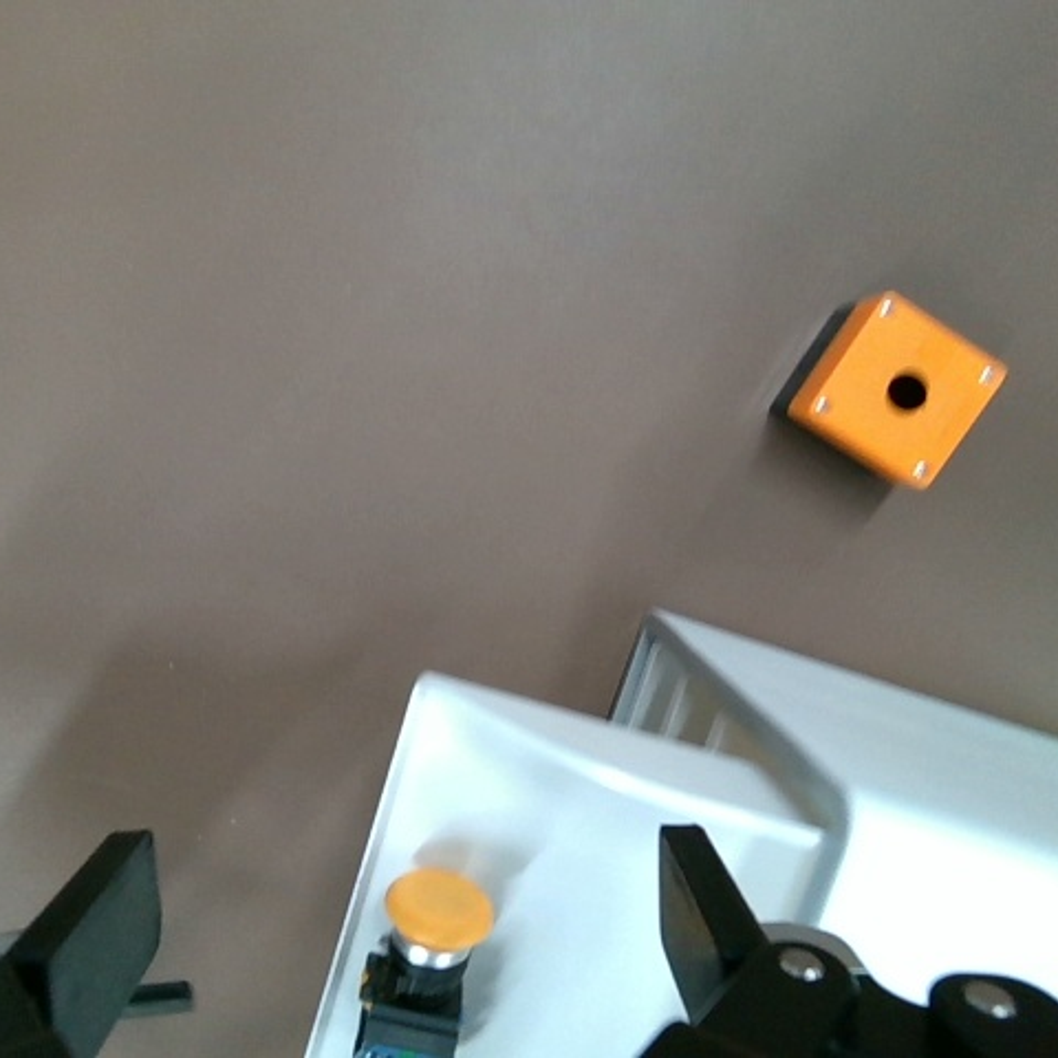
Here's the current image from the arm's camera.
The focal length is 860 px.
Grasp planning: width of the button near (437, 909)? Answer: I'd put it at 3.5 centimetres.
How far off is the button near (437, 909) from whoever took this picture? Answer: Somewhere near 29.7 centimetres.
